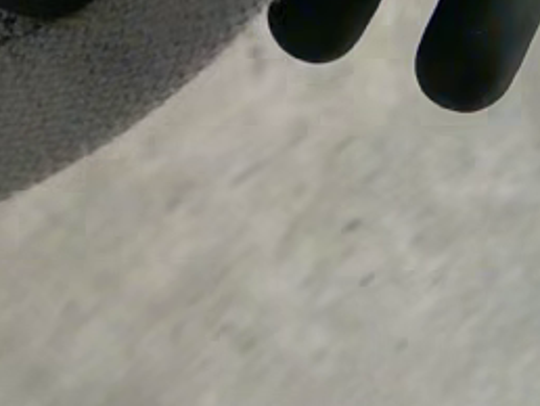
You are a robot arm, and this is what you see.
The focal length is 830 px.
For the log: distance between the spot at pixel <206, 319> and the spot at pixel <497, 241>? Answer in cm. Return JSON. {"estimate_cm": 33.7}
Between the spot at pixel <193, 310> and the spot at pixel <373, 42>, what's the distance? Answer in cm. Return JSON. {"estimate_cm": 29.1}
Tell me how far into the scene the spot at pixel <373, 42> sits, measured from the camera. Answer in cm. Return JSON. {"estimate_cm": 74.9}
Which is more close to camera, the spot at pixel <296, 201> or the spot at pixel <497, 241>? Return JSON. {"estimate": "spot at pixel <296, 201>"}
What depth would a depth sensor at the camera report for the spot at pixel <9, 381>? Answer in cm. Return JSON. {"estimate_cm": 57.1}
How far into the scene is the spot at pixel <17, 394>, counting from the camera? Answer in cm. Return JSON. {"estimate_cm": 57.6}
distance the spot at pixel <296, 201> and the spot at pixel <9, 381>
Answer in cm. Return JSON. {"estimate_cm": 27.0}
